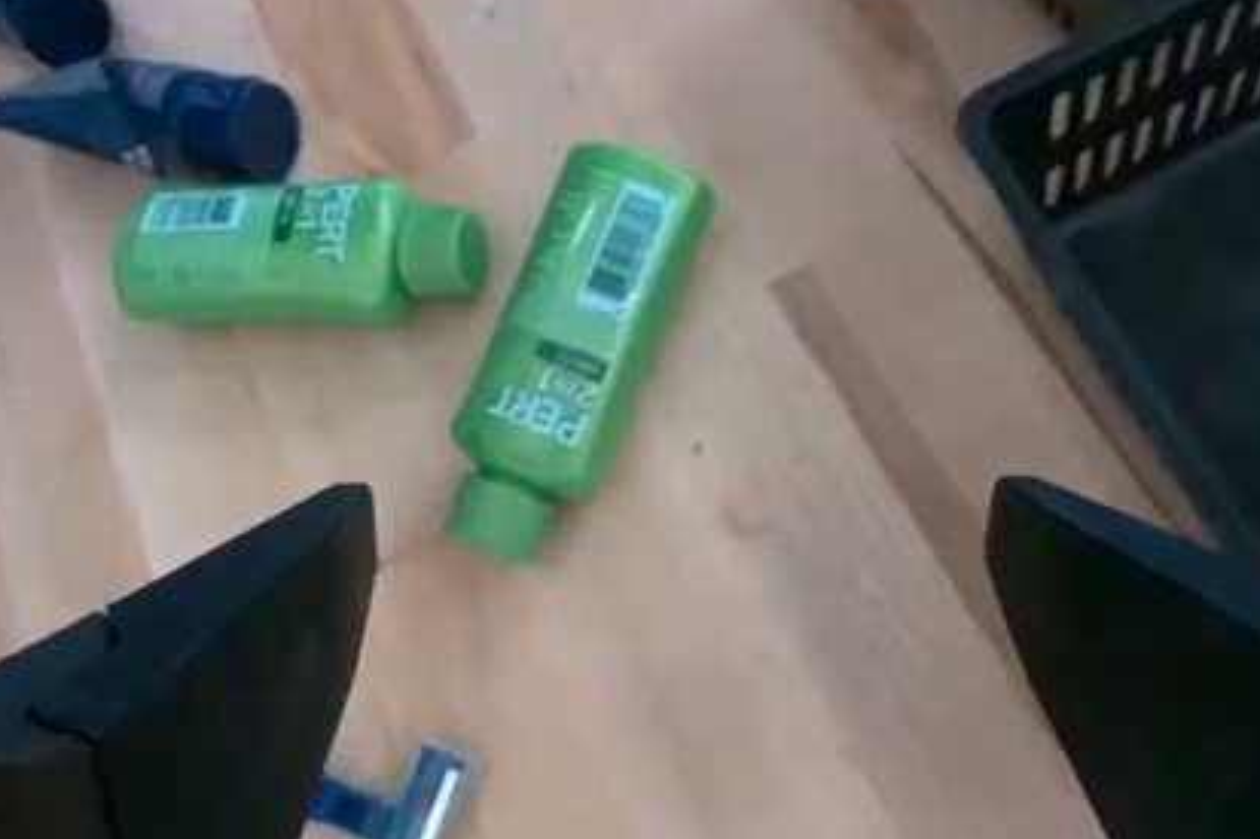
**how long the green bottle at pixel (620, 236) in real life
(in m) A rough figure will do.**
0.10 m.

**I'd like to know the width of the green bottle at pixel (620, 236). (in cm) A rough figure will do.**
I'd say 4 cm.

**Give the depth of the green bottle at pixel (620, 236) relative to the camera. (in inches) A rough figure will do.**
9 in, roughly.

